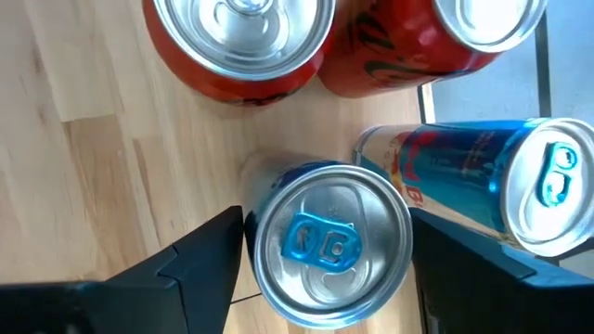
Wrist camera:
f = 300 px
To increase the distance from the blue can at (497, 174), which vertical direction in the image should the gripper take? down
Is the blue can at (497, 174) located up or down from the red cola can at (409, 43), as seen in the picture? down
In the camera image, which side of the hand is the blue can at (497, 174) on: right or left? right
Along the image's horizontal axis, which side of the red cola can at (409, 43) do the jaws fall on? left
